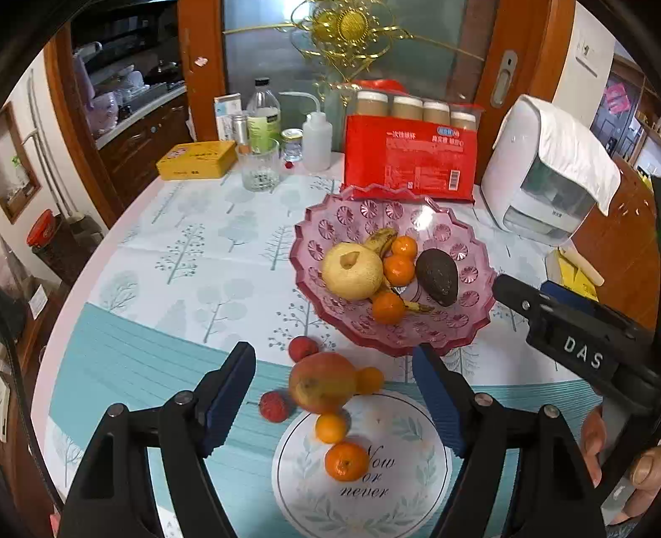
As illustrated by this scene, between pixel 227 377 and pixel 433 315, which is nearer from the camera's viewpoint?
pixel 227 377

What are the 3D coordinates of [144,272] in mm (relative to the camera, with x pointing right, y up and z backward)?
(-311, -2, -349)

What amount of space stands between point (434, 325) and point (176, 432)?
0.978 feet

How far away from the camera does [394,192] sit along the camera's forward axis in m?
0.40

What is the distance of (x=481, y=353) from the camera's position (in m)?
0.30

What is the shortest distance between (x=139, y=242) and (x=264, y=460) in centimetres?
42.6

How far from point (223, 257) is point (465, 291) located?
1.183 ft

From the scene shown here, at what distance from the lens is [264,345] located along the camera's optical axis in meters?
0.30

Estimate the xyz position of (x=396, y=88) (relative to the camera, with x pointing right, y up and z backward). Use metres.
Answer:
(0.121, 0.337, -0.385)

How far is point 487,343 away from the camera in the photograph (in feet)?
1.03

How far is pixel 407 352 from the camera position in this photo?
235 mm

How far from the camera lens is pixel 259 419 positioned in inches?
9.61

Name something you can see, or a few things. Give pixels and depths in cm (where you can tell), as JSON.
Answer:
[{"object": "pink glass plate", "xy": [416, 207]}, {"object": "dark avocado", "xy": [437, 276], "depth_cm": 31.0}, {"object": "drinking glass", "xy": [259, 169]}, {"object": "white appliance", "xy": [550, 180]}, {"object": "banana", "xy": [381, 243], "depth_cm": 36.5}, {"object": "round printed mat", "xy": [374, 491], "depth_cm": 19.9}]

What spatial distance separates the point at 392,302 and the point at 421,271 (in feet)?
0.24

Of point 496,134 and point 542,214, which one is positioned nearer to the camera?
point 542,214

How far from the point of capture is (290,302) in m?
0.34

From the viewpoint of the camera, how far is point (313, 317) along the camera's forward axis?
0.33m
